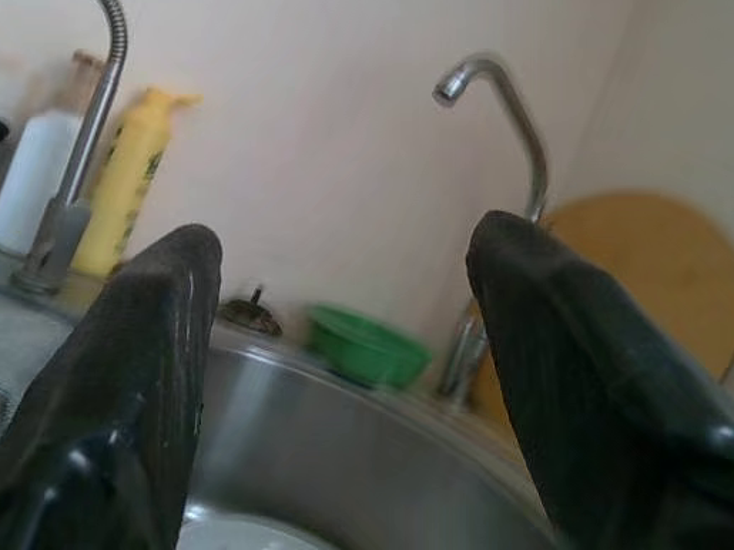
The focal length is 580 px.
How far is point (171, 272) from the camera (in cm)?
7.5
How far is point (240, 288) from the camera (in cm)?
64.2
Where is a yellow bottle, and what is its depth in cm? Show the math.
Location: (123, 173)
Opposite edges: (102, 166), (148, 189)
Size in pixels = √((148 − 102)² + (189 − 166)²) = 51 px
Actual size ≈ 4.9 cm
Distance = focal length × actual size ÷ size in pixels = 580 × 4.9 ÷ 51 = 55.7 cm
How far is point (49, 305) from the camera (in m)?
0.425
